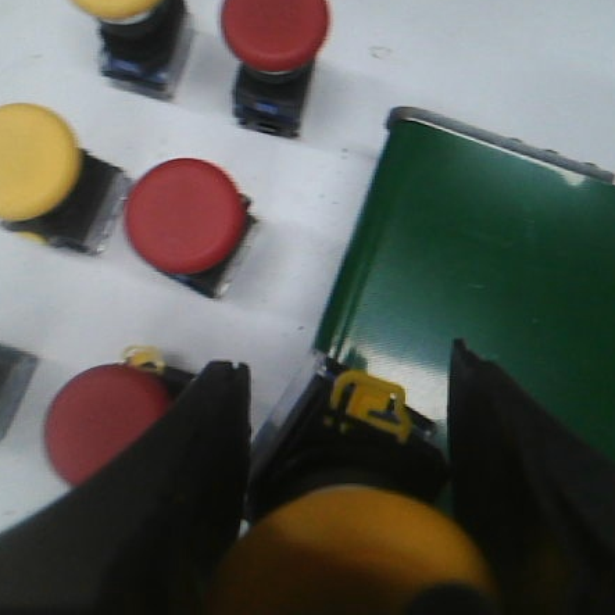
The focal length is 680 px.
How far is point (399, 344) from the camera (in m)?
0.22
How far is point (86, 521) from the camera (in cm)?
7.1
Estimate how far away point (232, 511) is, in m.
0.11
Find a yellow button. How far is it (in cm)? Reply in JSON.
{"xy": [20, 153], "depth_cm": 22.2}
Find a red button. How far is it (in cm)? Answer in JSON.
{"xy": [276, 17], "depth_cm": 23.4}
